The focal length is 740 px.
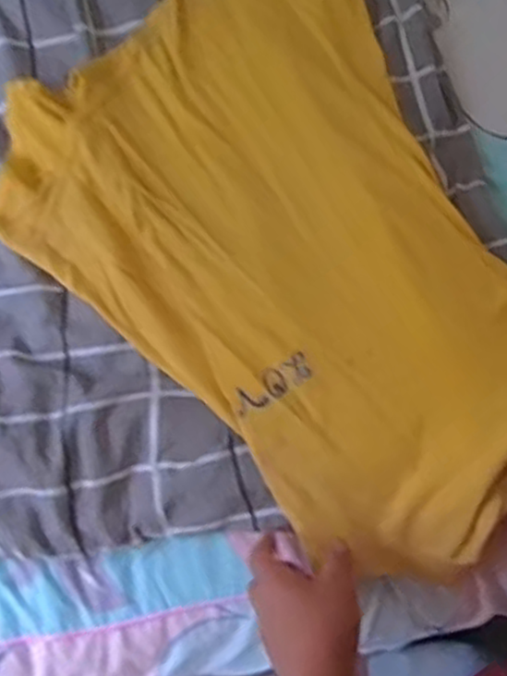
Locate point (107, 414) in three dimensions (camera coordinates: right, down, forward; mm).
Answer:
(-114, 60, 610)

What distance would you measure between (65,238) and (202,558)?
29.5 centimetres

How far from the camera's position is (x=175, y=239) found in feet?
2.06

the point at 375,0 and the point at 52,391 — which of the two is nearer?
the point at 52,391

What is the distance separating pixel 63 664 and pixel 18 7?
0.59m

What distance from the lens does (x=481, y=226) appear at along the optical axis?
61.9cm

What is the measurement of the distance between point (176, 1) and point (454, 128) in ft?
0.92

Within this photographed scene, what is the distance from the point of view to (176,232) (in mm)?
630

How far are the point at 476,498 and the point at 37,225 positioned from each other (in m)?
0.43

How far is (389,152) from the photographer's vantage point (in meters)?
0.61

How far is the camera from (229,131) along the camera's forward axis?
651mm

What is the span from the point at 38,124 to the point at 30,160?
1.29 inches

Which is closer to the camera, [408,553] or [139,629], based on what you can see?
[408,553]

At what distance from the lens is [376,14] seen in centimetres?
67.3

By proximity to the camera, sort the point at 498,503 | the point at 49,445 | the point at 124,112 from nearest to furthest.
the point at 498,503 → the point at 49,445 → the point at 124,112

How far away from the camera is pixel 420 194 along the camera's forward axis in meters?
0.60

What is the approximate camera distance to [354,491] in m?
0.57

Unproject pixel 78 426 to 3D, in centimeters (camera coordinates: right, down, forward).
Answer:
(-13.6, 6.9, 60.8)

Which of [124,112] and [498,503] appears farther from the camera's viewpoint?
[124,112]

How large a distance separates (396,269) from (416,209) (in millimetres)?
56

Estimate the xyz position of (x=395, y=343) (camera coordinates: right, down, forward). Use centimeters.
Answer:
(11.3, 0.4, 57.6)

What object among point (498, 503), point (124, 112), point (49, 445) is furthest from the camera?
point (124, 112)

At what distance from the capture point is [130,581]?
2.114 ft
